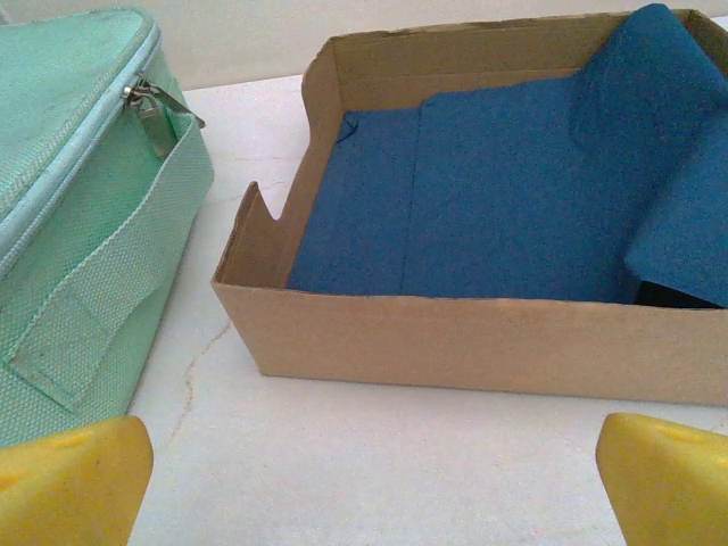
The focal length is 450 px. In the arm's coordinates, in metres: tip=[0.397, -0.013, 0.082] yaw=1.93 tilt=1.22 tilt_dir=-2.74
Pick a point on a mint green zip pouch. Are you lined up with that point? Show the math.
Mint green zip pouch: at (80, 228)
Where the gripper would land if it went straight down: (394, 529)
Offset right in the image ≈ -0.102 m
Offset up in the image ≈ 0.080 m
Image right, in the arm's axes = (cos(yaw), sin(yaw)) = (cos(1.93), sin(1.93)) = (-0.352, 0.936)
Image up, in the arm's axes = (-sin(yaw), cos(yaw)) = (-0.936, -0.352)
Move = offset right × image right + offset up × image up = -0.102 × (-0.352, 0.936) + 0.080 × (-0.936, -0.352) = (-0.039, -0.124) m
New position = tip + move = (0.397, -0.013) + (-0.039, -0.124) = (0.358, -0.137) m
Distance to move = √((-0.039)² + (-0.124)²) = 0.130 m
Lined up (within 0.02 m)? 0.130 ≥ 0.02, so no
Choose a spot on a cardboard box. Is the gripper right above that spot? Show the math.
Cardboard box: at (455, 342)
Where the gripper would land if it went straight down: (394, 529)
Offset right in the image ≈ 0.024 m
Offset up in the image ≈ 0.044 m
Image right, in the arm's axes = (cos(yaw), sin(yaw)) = (cos(1.93), sin(1.93)) = (-0.352, 0.936)
Image up, in the arm's axes = (-sin(yaw), cos(yaw)) = (-0.936, -0.352)
Move = offset right × image right + offset up × image up = 0.024 × (-0.352, 0.936) + 0.044 × (-0.936, -0.352) = (-0.050, 0.007) m
New position = tip + move = (0.397, -0.013) + (-0.050, 0.007) = (0.347, -0.006) m
Distance to move = √((-0.050)² + 0.007²) = 0.050 m
Lined up (within 0.02 m)? 0.050 ≥ 0.02, so no
